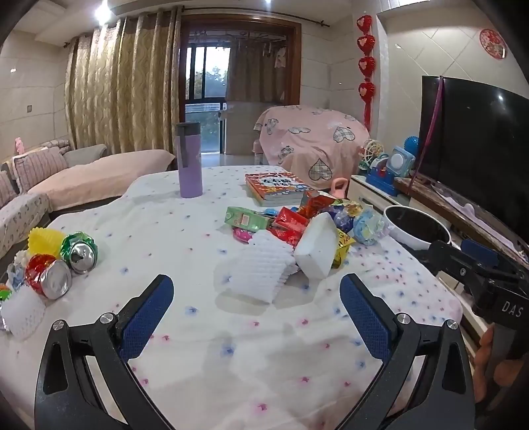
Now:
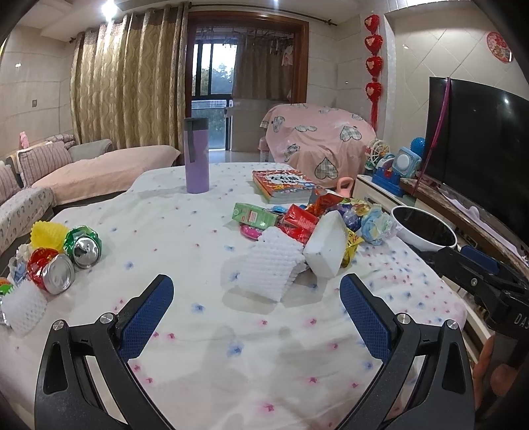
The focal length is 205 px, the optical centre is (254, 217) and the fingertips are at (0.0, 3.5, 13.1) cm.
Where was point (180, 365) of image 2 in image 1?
[174, 366]
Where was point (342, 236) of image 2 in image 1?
[332, 237]
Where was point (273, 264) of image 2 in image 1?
[263, 266]
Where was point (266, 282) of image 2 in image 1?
[258, 284]
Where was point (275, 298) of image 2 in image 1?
[267, 299]
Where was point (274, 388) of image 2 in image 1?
[267, 388]
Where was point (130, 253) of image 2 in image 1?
[125, 258]
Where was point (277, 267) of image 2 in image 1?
[267, 269]
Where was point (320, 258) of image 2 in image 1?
[310, 259]
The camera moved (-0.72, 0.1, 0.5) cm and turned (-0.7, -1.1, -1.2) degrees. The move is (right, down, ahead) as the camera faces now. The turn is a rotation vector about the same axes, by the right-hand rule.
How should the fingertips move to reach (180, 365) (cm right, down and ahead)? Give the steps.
Same point in image 1: (174, 366)
Lens distortion: too large to triangulate
Estimated depth ≈ 14.7 cm
Right of the camera ≈ -7.0 cm
Down from the camera ≈ 14.1 cm
From the fingertips = (right, down, depth) − fingertips = (-7.0, 14.1, 14.7) − (0.0, 3.5, 13.1) = (-7.0, 10.6, 1.6) cm
Would closing now pinch that exact spot? no
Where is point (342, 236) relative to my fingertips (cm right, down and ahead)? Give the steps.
Same point in image 1: (332, 237)
Lens distortion: small
With the camera's turn undone = (332, 237) rotated by (0.7, 1.1, 1.2) degrees = (336, 236)
Parallax in x = 336 − 342 = -6 px, too small to triangulate
Estimated depth ≈ 25.5 cm
Right of the camera ≈ 11.8 cm
Down from the camera ≈ 2.6 cm
From the fingertips = (right, down, depth) − fingertips = (11.8, 2.6, 25.5) − (0.0, 3.5, 13.1) = (11.8, -0.9, 12.4) cm
Would closing now pinch that exact spot? no
